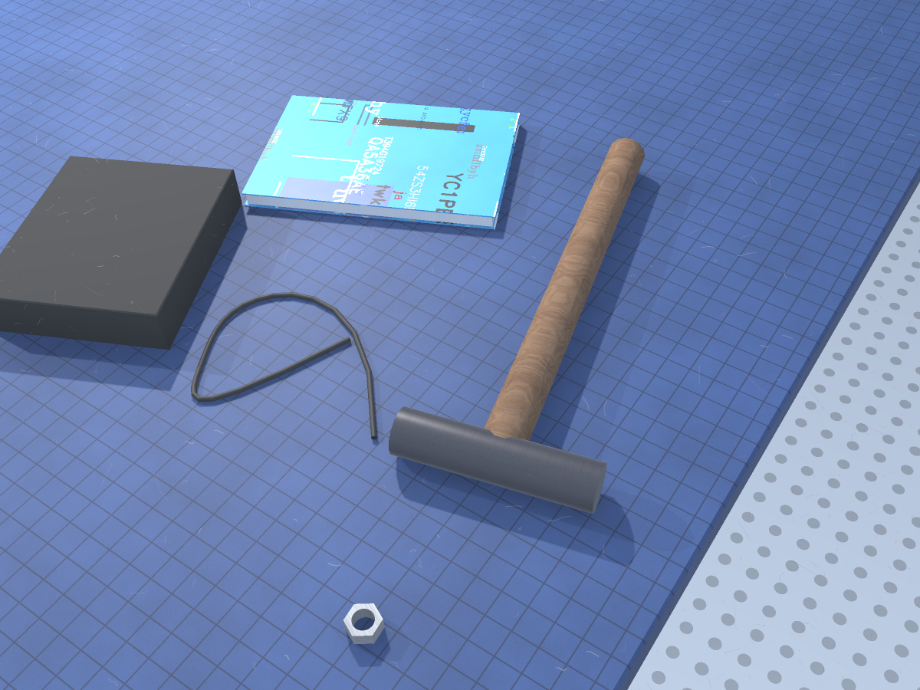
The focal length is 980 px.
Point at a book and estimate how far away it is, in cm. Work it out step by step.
Position in the image: (386, 162)
Edges: (264, 148), (508, 171)
Size in pixels = √((508 - 264)² + (171 - 148)²) = 245 px
True size ≈ 17.6 cm
Depth = focal length · true size / size in pixels = 980 · 17.6 / 245 = 70.4 cm
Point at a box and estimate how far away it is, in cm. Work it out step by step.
Position in the image: (116, 251)
Edges: (11, 238), (212, 261)
Size in pixels = √((212 - 11)² + (261 - 238)²) = 202 px
True size ≈ 12.3 cm
Depth = focal length · true size / size in pixels = 980 · 12.3 / 202 = 59.7 cm
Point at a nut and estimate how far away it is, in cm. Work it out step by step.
Position in the image: (359, 614)
Edges: (364, 603), (364, 643)
Size in pixels = 643 - 603 = 40 px
True size ≈ 1.8 cm
Depth = focal length · true size / size in pixels = 980 · 1.8 / 40 = 44.1 cm
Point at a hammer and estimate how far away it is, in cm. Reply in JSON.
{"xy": [534, 371], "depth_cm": 53.1}
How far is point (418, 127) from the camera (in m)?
0.710
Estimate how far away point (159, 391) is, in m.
0.563
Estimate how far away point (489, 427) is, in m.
0.509
